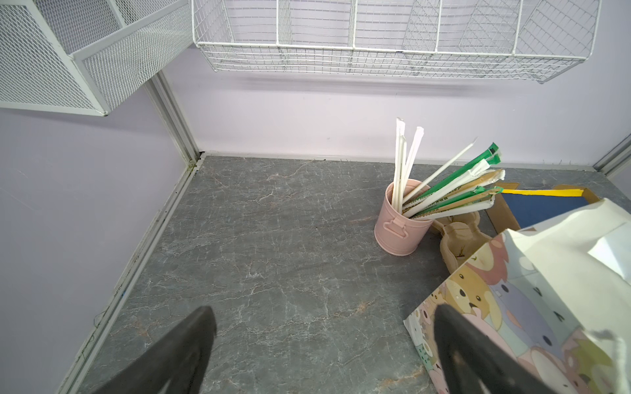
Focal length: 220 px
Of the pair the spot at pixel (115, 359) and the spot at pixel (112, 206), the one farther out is the spot at pixel (112, 206).
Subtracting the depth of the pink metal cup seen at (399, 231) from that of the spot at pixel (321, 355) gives -5 cm.
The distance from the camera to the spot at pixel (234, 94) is 55 cm.
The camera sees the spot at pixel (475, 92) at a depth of 52 cm.
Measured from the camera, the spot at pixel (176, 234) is 48 cm away.
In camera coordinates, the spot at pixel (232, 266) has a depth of 43 cm.
